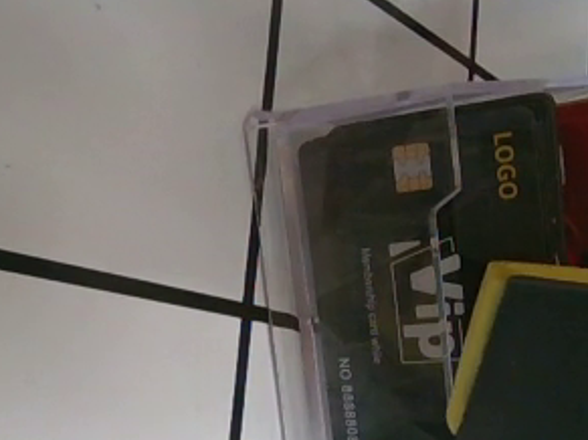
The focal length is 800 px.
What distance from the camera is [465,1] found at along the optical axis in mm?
294

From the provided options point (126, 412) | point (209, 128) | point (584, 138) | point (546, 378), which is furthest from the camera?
point (584, 138)

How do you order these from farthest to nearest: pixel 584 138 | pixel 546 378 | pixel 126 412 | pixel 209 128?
pixel 584 138 > pixel 209 128 > pixel 126 412 > pixel 546 378

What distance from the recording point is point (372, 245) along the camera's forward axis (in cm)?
19.9

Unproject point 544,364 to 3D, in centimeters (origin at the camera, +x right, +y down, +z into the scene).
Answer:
(4.2, 2.5, 14.2)

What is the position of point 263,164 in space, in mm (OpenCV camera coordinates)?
(-8, -14, 208)

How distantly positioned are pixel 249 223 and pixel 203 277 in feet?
0.070

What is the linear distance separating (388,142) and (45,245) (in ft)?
0.284

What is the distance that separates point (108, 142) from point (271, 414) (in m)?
0.082

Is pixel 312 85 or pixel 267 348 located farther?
pixel 312 85

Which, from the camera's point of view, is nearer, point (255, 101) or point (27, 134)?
point (27, 134)

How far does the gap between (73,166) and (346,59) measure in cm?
10.3

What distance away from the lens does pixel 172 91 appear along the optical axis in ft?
0.611

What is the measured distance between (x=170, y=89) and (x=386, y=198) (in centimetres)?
5.7

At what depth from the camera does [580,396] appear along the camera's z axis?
0.135 m

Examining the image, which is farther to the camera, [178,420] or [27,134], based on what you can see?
[178,420]

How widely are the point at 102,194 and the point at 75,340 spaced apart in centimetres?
3.1

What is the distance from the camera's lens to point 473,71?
296 millimetres

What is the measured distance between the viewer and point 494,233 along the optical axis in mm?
189

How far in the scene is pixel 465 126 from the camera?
7.57 inches

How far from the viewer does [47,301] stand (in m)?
0.154

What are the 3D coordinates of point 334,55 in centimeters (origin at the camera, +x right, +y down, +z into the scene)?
(1.0, -4.6, 23.5)

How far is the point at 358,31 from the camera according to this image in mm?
244
